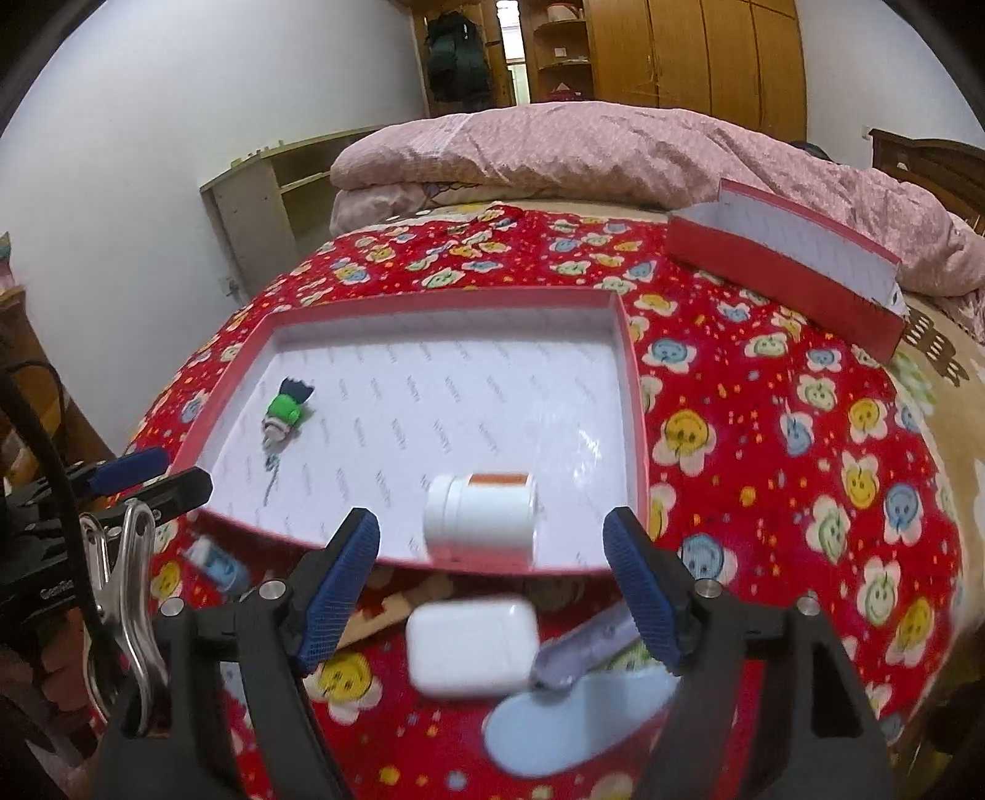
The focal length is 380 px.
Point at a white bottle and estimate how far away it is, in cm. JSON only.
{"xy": [481, 517], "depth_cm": 14.0}
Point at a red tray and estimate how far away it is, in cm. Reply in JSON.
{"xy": [635, 394], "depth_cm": 18.1}
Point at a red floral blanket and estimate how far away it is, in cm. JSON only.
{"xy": [801, 431], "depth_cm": 17.5}
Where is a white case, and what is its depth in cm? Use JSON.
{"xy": [471, 647], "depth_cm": 12.7}
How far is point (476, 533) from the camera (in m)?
0.139
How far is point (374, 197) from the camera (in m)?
0.703
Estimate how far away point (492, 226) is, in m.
0.454
